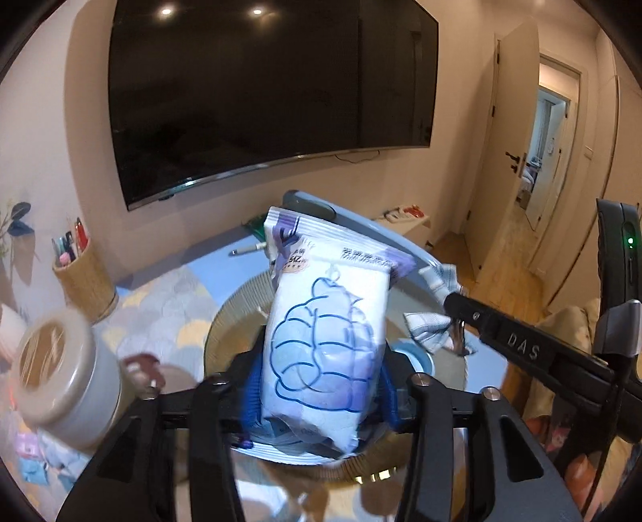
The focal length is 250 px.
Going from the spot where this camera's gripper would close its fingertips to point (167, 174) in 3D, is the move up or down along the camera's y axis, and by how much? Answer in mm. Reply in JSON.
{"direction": "up", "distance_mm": 166}

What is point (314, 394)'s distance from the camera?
0.084 m

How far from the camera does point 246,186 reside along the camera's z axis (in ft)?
1.642

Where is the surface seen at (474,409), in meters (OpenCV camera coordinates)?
(0.053, 0.049, 0.062)

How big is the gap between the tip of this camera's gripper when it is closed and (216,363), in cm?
13.6

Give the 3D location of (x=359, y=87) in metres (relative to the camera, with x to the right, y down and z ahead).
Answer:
(0.093, -0.406, 0.440)

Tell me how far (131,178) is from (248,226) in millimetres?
309

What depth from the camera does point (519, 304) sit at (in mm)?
1418

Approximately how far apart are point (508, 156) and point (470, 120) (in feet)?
1.360

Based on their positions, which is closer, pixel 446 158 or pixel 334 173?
pixel 334 173

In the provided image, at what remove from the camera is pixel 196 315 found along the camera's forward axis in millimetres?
324

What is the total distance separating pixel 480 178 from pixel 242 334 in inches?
90.50

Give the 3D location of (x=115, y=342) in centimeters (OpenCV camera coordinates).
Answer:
(-29.8, 11.0, 25.9)

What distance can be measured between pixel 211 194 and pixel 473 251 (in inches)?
80.52

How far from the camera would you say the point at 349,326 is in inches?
3.77

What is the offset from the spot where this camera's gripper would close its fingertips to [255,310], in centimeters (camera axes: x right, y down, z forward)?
(-7.3, 1.5, 14.9)

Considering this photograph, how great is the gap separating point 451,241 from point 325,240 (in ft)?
7.527

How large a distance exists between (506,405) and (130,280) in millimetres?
535

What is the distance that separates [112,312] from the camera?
0.303 m

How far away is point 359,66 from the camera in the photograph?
406 millimetres

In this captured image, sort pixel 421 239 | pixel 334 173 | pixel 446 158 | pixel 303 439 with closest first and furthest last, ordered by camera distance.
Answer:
pixel 303 439 < pixel 334 173 < pixel 446 158 < pixel 421 239

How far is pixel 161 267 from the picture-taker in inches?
16.28

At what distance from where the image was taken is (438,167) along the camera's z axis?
48.85 inches

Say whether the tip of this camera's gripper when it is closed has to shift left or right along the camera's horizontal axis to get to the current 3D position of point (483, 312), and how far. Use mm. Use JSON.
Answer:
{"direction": "right", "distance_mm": 111}

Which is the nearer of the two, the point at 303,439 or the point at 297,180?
the point at 303,439

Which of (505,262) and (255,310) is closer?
(255,310)

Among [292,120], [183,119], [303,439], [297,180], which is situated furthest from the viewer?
[297,180]
